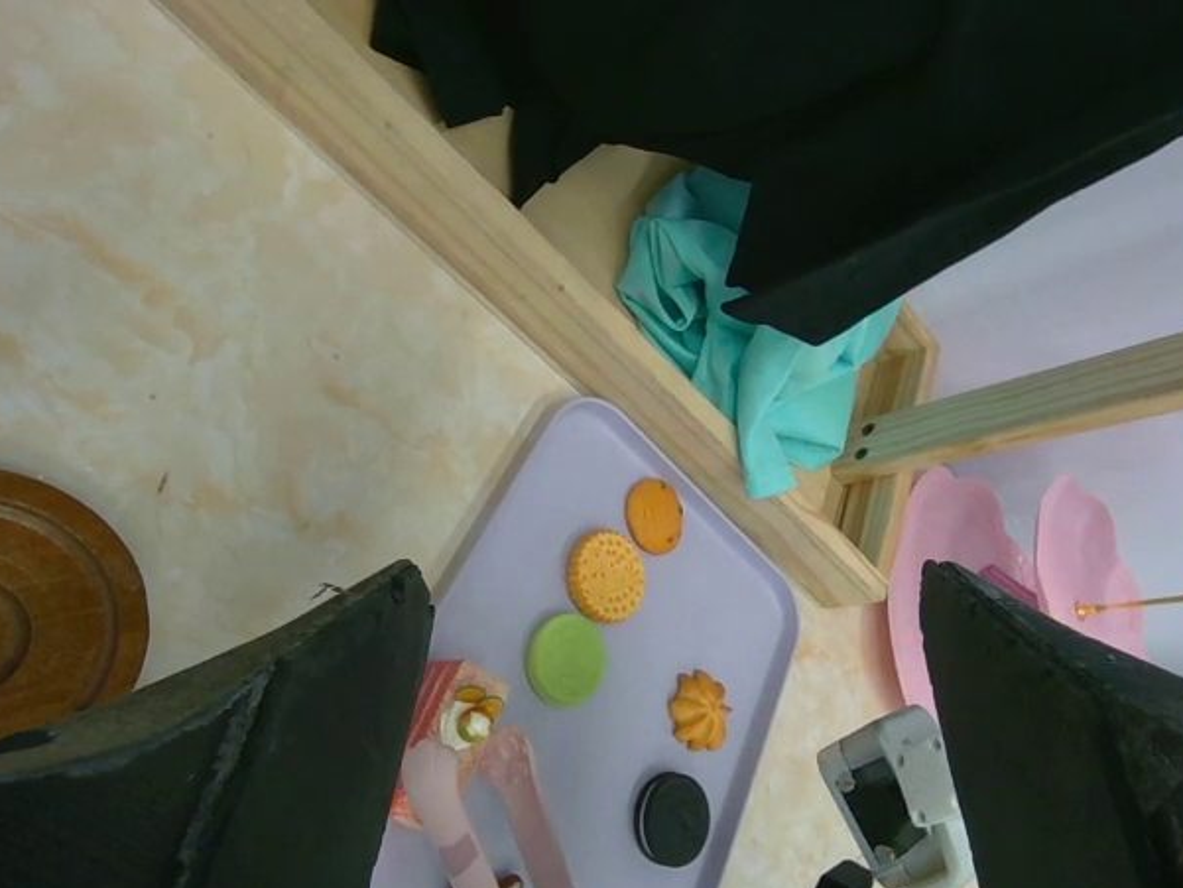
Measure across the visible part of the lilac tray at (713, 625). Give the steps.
Real size ≈ 24.2 cm
Edge pixels: (521, 461), (732, 838)
Size in pixels = √((732 − 521)² + (838 − 461)²) = 432 px
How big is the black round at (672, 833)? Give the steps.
Real size ≈ 4.6 cm
Edge pixels: (672, 772), (672, 867)
Size in pixels = 867 − 772 = 95 px
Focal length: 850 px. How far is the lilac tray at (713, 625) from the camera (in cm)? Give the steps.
Distance from the camera = focal length × real size ÷ size in pixels = 850 × 24.2 ÷ 432 = 47.6 cm
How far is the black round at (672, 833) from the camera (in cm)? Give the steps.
Distance from the camera = focal length × real size ÷ size in pixels = 850 × 4.6 ÷ 95 = 41.2 cm
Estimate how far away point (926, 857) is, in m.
0.219
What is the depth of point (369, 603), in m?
0.120
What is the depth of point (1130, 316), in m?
0.614
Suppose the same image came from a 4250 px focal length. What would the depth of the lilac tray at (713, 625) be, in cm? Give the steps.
Distance from the camera = focal length × real size ÷ size in pixels = 4250 × 24.2 ÷ 432 = 238.1 cm
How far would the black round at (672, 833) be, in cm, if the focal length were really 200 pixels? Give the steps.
Distance from the camera = focal length × real size ÷ size in pixels = 200 × 4.6 ÷ 95 = 9.7 cm
